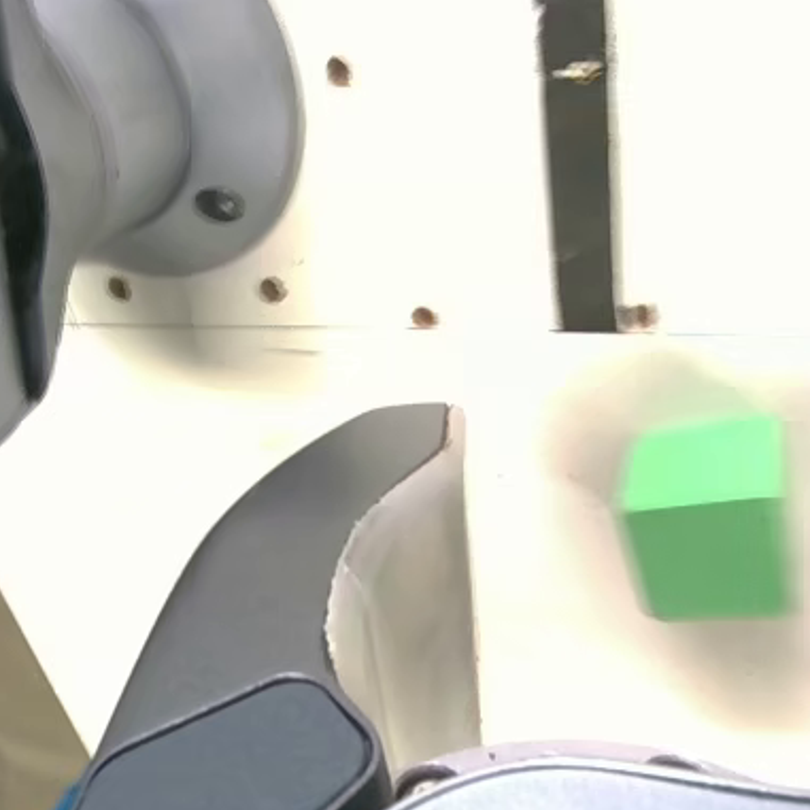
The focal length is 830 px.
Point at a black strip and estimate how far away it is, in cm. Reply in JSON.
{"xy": [575, 58], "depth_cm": 19.9}
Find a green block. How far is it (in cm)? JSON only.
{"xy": [702, 494], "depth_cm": 21.7}
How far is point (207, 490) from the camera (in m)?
0.321
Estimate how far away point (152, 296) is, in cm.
27.6
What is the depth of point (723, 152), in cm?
20.1
